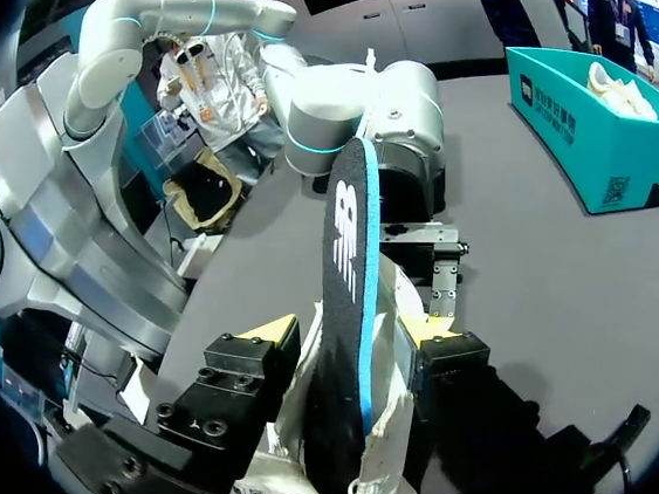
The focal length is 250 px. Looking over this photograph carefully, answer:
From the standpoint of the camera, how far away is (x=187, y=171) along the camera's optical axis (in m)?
1.763

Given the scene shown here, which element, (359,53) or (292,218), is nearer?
(292,218)

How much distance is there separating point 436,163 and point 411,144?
0.037m

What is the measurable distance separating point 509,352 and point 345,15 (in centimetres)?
257.5

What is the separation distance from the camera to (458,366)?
69mm

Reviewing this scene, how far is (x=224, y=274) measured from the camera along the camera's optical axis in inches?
15.60

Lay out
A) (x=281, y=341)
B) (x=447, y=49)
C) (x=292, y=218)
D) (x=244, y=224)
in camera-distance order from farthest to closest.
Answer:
(x=447, y=49)
(x=244, y=224)
(x=292, y=218)
(x=281, y=341)

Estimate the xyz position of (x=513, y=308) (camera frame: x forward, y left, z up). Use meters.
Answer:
(0.182, -0.170, -0.062)

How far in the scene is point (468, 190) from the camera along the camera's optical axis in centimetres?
29.4

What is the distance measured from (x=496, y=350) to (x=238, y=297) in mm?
332

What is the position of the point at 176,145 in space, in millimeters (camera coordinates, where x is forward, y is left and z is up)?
(1784, 1396, 866)

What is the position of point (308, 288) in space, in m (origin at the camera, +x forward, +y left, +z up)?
(0.305, 0.026, -0.052)

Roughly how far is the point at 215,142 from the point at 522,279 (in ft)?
4.445

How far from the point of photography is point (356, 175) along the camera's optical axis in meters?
0.106

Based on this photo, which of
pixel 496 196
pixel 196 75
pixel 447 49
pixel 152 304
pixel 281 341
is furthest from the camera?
pixel 447 49

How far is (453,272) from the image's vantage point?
0.586 feet

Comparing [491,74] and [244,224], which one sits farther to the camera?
[491,74]

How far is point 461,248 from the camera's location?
180 mm

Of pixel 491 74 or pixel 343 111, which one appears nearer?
pixel 343 111

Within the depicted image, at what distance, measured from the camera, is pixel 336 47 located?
182.4 centimetres

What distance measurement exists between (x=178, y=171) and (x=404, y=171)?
2.097 m

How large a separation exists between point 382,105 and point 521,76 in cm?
33.1

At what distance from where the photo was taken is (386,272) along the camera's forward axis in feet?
0.477
